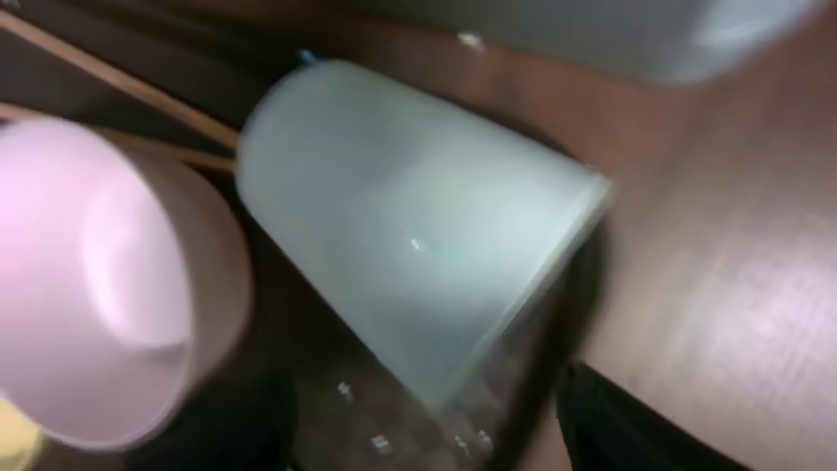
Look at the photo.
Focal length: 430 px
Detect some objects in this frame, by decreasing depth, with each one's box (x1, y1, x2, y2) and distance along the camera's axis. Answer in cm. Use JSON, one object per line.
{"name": "pink cup", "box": [0, 119, 252, 450], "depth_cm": 19.6}
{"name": "wooden chopstick", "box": [0, 12, 239, 149], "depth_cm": 18.7}
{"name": "wooden chopstick", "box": [0, 102, 235, 173], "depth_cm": 18.4}

